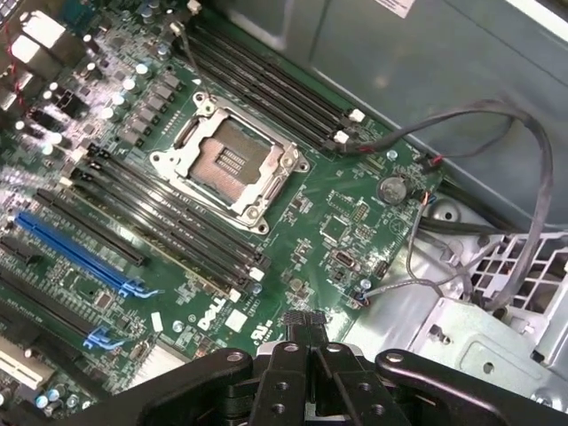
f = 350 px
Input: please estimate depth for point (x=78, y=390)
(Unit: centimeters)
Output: It's 24.6 centimeters away.
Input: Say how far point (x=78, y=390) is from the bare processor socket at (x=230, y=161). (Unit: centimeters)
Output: Somewhere around 19.7 centimeters.
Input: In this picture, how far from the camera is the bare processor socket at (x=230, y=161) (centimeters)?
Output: Estimated at 26.1 centimeters.
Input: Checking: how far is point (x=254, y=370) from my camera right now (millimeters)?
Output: The depth is 102 millimeters.
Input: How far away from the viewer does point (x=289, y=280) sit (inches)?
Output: About 10.2 inches.
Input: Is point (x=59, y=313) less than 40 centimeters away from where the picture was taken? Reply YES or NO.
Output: YES
